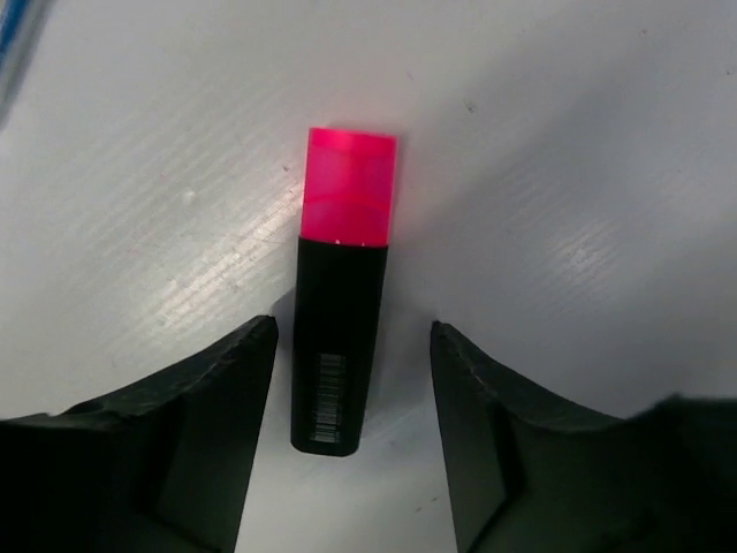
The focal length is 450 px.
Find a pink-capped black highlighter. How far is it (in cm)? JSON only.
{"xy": [349, 179], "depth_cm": 13.0}
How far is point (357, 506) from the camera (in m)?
0.17
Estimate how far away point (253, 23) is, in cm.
13.6
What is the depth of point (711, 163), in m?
0.14
